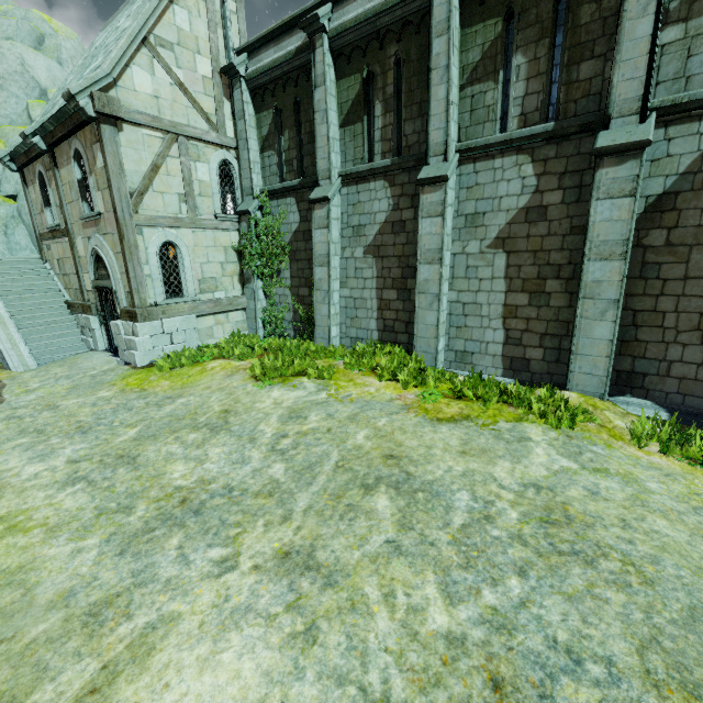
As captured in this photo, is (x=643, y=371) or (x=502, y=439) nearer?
(x=502, y=439)

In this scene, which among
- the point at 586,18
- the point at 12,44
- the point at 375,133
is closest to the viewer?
the point at 586,18

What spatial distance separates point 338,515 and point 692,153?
8701 mm

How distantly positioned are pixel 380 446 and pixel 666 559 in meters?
3.40

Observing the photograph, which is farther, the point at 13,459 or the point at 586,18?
the point at 586,18

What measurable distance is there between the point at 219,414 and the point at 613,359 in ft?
28.1

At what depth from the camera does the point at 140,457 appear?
6.14 meters

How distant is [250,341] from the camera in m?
11.7

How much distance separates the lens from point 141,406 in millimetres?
8336

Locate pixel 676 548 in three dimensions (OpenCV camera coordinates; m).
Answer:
(3.23, 1.96, 3.49)

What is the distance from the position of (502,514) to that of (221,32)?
53.2 feet

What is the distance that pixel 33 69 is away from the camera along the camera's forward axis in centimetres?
1977

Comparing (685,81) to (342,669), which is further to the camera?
(685,81)

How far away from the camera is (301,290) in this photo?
12617mm

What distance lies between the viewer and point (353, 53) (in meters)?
9.84

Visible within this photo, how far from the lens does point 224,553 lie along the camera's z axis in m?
3.92

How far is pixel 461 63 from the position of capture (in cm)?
831

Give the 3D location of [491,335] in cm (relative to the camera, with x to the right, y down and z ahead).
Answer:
(355, -40, 891)

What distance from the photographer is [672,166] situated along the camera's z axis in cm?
655

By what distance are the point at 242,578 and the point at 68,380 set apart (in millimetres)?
10259

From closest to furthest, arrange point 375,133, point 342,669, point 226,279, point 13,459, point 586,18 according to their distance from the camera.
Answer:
point 342,669 < point 13,459 < point 586,18 < point 375,133 < point 226,279

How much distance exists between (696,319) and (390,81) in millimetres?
9000

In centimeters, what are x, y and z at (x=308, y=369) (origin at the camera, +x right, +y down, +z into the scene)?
(-114, 47, 921)
